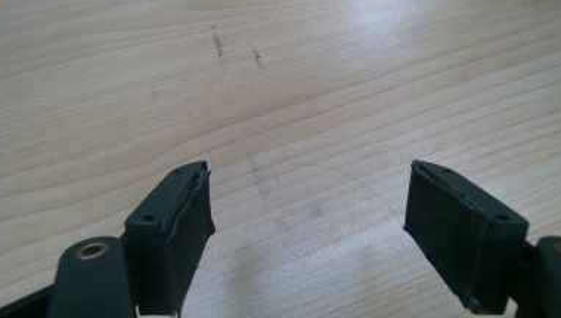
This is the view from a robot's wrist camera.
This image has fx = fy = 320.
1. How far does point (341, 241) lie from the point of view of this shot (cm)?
I'd estimate 13.7cm.
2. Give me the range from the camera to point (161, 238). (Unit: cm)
It's about 6.8cm away.
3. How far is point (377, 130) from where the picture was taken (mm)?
Roughly 163mm.
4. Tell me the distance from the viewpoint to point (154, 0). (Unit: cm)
That's 22.6cm.
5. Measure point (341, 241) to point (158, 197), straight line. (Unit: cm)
Around 8.5cm, point to point.
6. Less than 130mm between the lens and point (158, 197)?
Yes.
